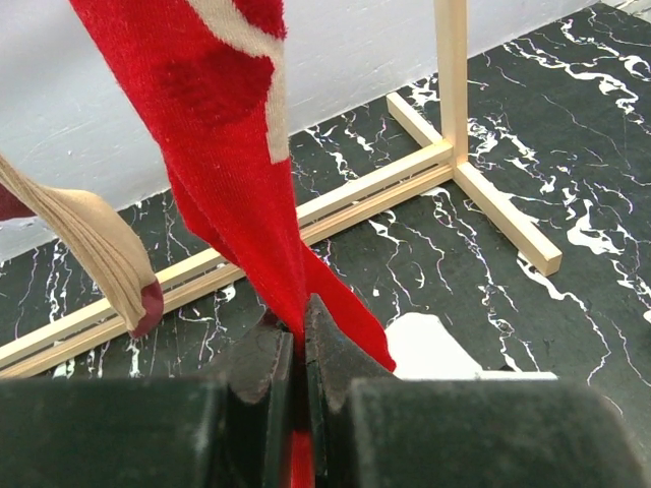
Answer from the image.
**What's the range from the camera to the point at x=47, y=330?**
The distance between the lens and the point at x=47, y=330 is 37.9 cm.

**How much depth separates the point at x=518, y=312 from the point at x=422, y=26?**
Measured from the camera, the point at x=422, y=26 sits behind the point at x=518, y=312 by 17.5 cm.

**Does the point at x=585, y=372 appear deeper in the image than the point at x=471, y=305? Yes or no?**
no

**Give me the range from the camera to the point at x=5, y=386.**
In camera coordinates, the point at x=5, y=386 has a depth of 3.2 cm.

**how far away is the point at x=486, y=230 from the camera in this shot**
From the lens, the point at x=486, y=230 is about 38.5 cm away.

